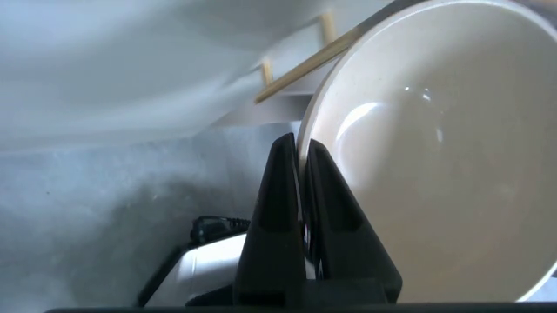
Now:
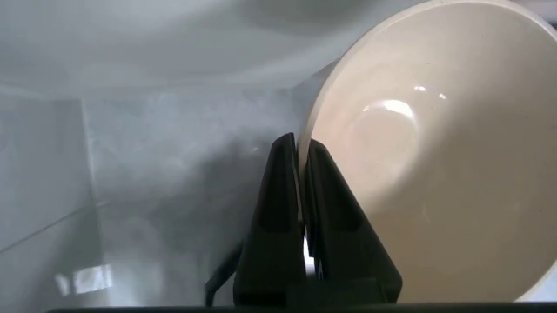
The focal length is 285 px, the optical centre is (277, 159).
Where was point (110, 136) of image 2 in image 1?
[9, 192]
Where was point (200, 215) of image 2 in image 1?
[112, 259]
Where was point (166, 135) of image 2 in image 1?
[74, 185]
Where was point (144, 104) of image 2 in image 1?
[49, 159]
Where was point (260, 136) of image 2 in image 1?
[166, 180]
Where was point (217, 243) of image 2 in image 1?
[131, 285]
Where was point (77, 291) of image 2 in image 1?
out of view
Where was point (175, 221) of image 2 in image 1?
[85, 269]
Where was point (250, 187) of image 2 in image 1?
[161, 225]
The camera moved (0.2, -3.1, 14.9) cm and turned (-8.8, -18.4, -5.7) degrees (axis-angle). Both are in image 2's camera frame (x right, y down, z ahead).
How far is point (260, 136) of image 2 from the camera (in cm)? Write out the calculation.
Same point in image 1: (166, 180)
Lens distortion: small
Corrected for the turn = (166, 180) rotated by (8.8, 18.4, 5.7) degrees = (263, 130)
Parallax in y = 130 - 136 = -6 px, too small to triangulate
Estimated depth ~ 67.5 cm
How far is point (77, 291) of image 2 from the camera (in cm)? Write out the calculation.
Same point in image 1: out of view, so can't triangulate
Estimated depth ~ 52.6 cm
